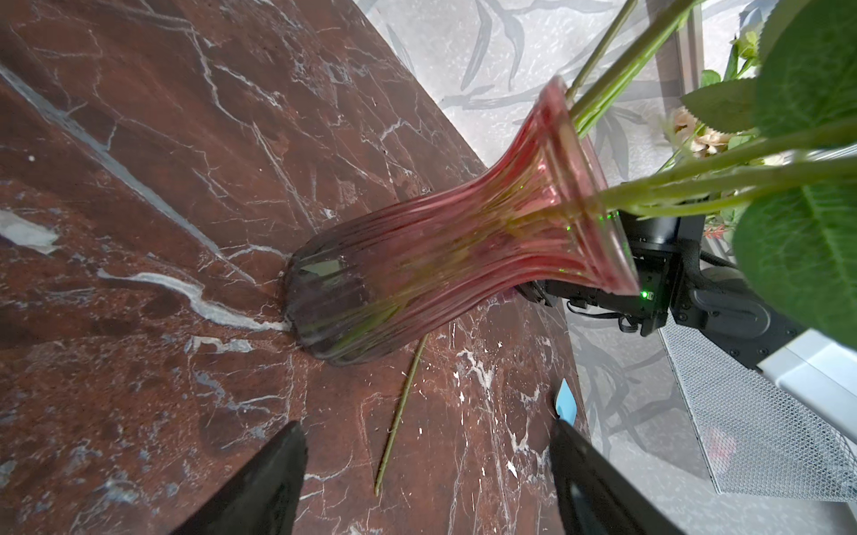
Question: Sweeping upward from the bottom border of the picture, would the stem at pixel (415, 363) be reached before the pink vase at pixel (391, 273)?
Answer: Yes

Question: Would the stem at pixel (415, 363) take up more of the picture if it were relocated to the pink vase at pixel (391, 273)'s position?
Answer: Yes

